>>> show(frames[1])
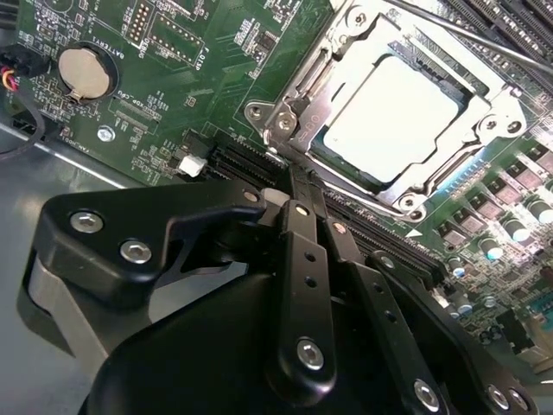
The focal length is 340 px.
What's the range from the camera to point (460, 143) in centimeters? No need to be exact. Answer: Looks like 14 centimeters.
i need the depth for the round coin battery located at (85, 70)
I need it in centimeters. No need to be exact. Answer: That's 13 centimeters.
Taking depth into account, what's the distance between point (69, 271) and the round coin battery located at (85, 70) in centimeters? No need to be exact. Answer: That's roughly 10 centimeters.
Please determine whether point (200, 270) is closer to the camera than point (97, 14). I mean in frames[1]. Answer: Yes.
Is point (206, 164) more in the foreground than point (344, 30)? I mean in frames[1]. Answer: No.
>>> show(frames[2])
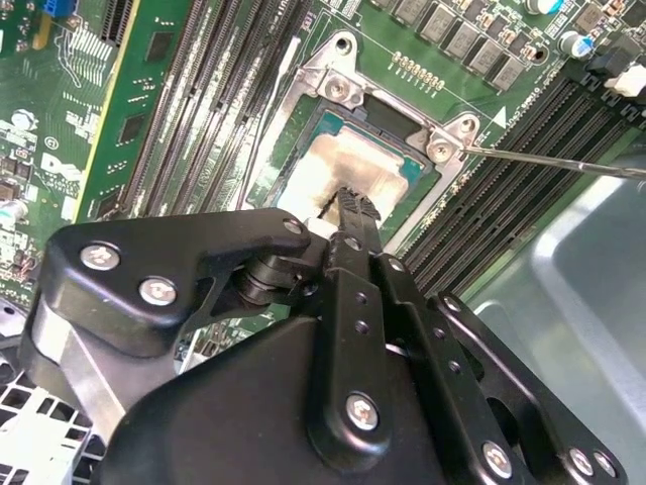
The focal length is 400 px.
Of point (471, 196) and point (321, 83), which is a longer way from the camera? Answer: Point (471, 196) is the more distant one.
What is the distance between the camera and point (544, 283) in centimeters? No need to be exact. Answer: It's roughly 17 centimeters from the lens.
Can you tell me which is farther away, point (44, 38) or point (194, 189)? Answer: I'd go with point (194, 189).
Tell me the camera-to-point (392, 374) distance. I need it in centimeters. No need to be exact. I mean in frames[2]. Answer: Point (392, 374) sits about 8 centimeters away.
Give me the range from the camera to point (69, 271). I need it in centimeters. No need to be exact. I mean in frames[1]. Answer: Roughly 7 centimeters from the viewpoint.
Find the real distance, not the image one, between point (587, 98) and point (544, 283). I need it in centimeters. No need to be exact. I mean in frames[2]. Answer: About 8 centimeters apart.
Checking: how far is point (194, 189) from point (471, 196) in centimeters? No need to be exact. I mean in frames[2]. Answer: It comes to 12 centimeters.
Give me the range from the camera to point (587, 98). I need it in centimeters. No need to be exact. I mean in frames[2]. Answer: 14 centimeters.
